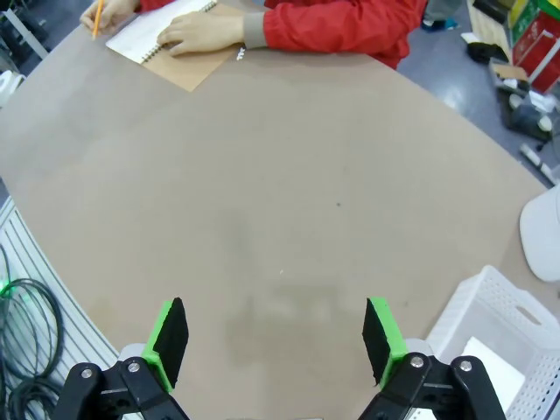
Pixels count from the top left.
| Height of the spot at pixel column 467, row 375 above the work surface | 298 millimetres |
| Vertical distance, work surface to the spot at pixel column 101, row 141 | 0 millimetres |
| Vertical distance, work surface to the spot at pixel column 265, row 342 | 0 millimetres |
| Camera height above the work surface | 391 millimetres |
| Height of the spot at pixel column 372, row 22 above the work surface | 65 millimetres |
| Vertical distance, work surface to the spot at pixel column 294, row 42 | 33 millimetres |
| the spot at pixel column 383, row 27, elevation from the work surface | 58 millimetres |
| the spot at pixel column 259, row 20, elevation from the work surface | 53 millimetres |
